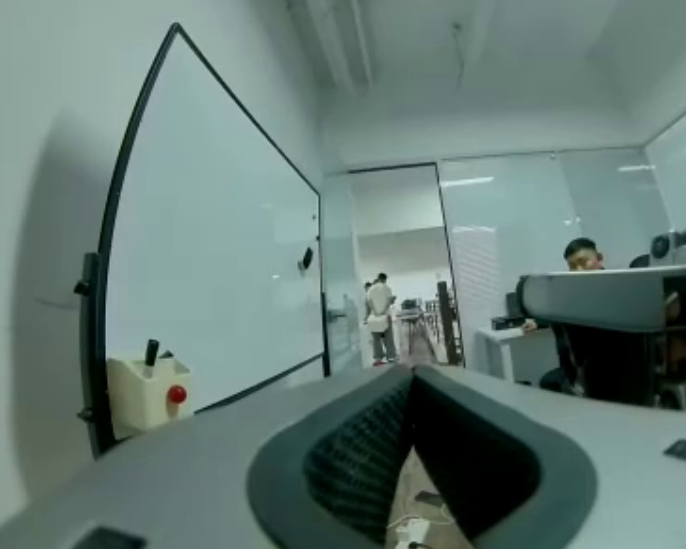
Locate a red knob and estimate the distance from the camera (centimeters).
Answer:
(178, 395), 45.2 centimeters

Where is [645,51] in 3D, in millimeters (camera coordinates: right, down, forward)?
(2893, -2161, 1226)

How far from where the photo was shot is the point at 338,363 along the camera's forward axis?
1.620m

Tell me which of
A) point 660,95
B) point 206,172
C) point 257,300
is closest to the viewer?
point 206,172

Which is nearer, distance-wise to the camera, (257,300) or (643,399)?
(643,399)

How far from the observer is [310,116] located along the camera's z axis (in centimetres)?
230.8

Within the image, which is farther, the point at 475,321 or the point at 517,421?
the point at 475,321

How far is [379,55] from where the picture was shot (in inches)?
85.74

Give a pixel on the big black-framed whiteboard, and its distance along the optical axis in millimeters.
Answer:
(223,270), 762 millimeters

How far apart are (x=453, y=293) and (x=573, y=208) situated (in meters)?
1.331

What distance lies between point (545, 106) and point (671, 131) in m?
1.351

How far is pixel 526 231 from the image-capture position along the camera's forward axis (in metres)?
1.979

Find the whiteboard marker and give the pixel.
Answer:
(151,351)

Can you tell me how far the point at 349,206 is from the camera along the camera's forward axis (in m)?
2.423

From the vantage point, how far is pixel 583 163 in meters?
1.854

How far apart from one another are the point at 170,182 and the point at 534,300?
678 millimetres

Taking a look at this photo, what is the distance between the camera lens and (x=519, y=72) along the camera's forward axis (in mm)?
2051

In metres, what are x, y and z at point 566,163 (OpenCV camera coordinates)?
(1.980, -0.969, 1.901)

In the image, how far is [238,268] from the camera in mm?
827

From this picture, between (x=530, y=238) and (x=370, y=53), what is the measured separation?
2240mm
